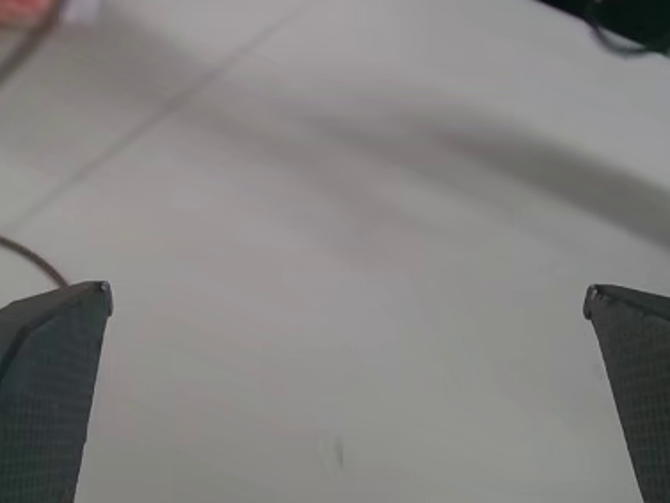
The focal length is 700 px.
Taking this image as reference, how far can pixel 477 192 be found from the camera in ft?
1.543

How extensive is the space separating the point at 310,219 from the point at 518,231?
0.136 m

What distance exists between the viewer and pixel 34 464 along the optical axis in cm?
7.2

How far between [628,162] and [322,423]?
13.52 inches

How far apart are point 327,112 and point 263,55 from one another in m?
0.076

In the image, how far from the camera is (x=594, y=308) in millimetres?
98

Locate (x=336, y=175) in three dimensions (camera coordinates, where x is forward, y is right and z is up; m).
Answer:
(0.450, 0.001, 0.049)

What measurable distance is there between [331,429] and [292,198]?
0.513 ft

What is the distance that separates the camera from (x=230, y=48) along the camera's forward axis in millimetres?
520

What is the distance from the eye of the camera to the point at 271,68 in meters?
0.514

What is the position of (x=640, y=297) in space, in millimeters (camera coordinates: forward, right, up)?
(93, 39, -6)

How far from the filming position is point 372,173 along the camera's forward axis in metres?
0.459

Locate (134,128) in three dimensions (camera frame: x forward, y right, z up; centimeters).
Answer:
(43.6, -12.7, 7.8)

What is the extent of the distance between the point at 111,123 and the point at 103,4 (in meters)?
0.140

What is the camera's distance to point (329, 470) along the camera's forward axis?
0.309m

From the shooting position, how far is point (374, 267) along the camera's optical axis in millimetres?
404

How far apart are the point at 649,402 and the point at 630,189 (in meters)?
0.465

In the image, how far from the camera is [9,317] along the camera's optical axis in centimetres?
7.8
